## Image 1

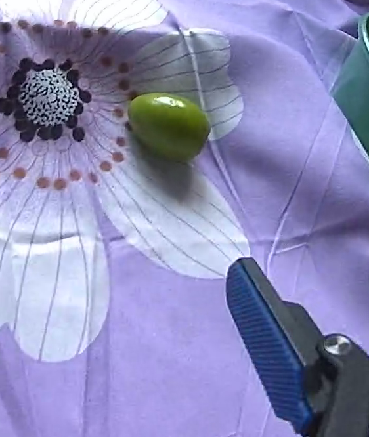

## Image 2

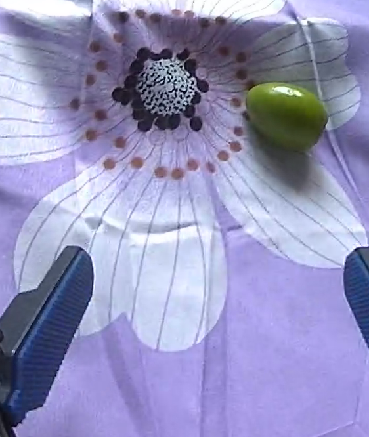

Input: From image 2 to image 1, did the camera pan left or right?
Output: Right
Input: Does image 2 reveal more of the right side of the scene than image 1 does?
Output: No
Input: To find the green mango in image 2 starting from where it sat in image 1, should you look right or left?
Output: Right
